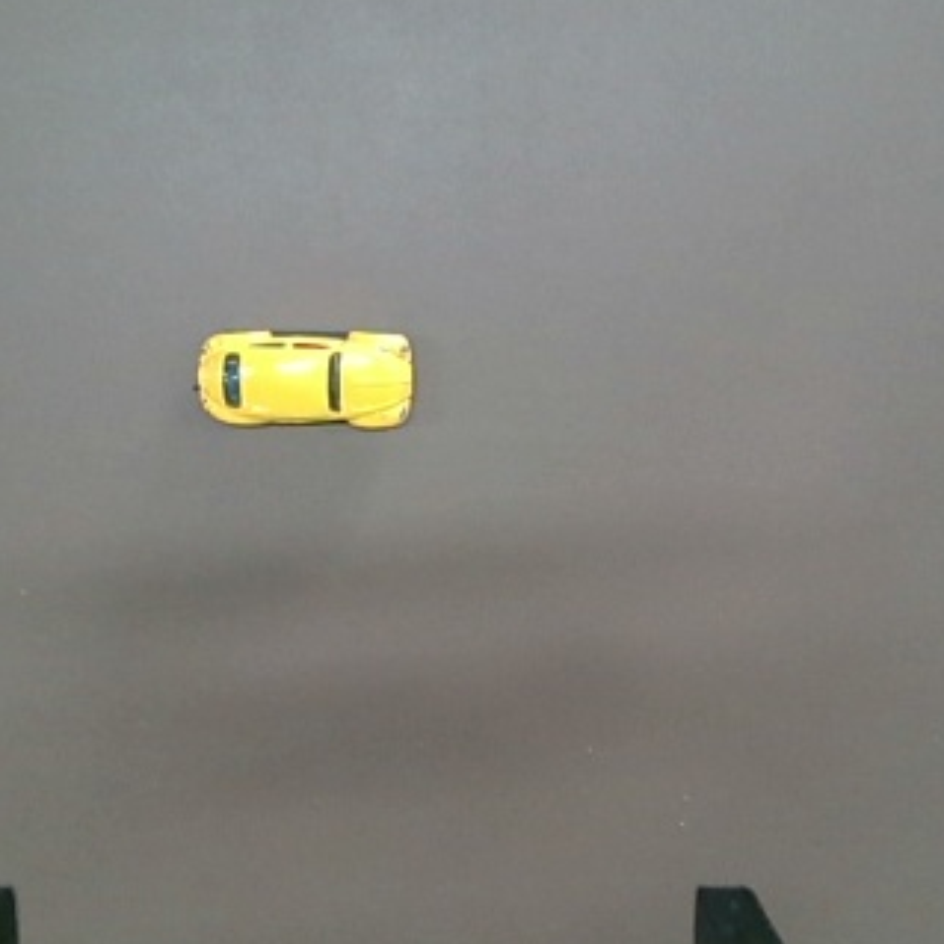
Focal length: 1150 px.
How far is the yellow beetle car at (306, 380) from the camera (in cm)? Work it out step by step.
True span ≈ 10.3 cm
Edge pixels: (196, 380), (409, 380)
Span in pixels = 409 - 196 = 213 px
Distance from the camera = focal length × true span / span in pixels = 1150 × 10.3 / 213 = 55.6 cm
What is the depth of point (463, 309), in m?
0.580
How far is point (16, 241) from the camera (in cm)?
56.8
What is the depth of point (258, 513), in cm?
59.7
